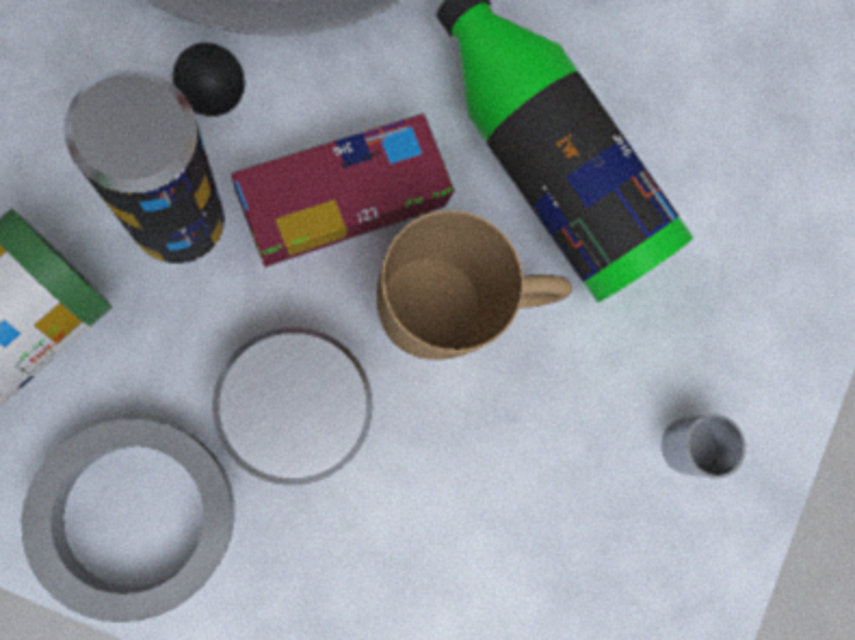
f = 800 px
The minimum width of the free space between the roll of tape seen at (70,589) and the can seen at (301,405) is 0.8 centimeters.
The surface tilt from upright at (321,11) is 70°.
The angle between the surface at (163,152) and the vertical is 89°.
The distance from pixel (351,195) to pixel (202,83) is 10.0 centimeters.
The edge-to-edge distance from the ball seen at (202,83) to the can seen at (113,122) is 3.2 centimeters.
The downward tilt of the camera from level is 77°.
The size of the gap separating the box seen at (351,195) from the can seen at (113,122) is 1.0 centimeters.
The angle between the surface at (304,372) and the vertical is 90°.
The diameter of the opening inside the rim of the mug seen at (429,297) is 7.0 centimeters.
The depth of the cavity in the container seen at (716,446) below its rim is 2.8 centimeters.
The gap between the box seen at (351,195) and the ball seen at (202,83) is 3.9 centimeters.
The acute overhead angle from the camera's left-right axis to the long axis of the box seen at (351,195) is 21°.
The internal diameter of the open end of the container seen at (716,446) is 3.4 centimeters.
